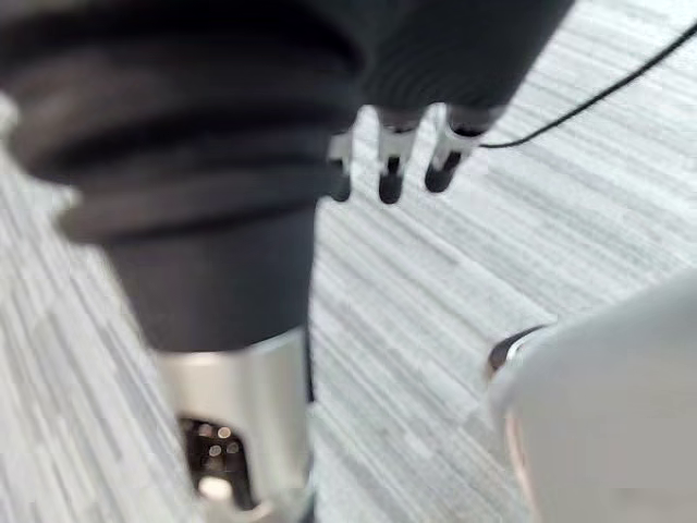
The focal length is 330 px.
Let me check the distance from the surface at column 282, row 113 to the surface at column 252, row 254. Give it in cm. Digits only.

2.2

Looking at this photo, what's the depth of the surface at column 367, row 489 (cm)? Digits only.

52.1

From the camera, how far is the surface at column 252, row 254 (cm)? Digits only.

5.5

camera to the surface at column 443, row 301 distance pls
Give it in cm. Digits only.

55.7

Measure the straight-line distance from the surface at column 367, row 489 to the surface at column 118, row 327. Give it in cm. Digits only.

72.7

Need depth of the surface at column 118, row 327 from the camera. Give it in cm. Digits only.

84.9

